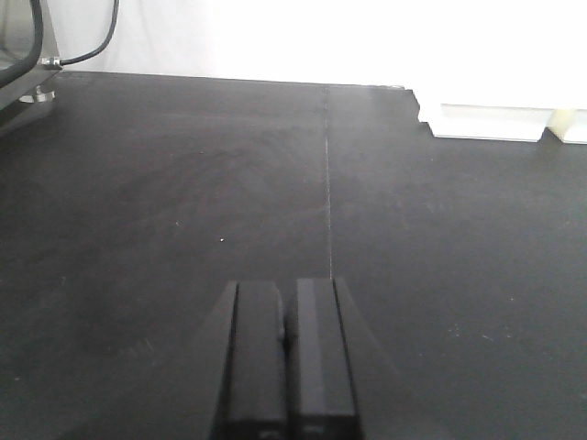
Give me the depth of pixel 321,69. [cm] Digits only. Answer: 75.9
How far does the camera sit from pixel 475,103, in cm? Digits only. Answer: 53.4
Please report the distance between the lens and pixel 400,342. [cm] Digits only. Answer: 29.9
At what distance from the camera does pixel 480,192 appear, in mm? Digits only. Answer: 467
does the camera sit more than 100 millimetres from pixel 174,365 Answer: No
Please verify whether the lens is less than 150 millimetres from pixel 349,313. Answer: Yes
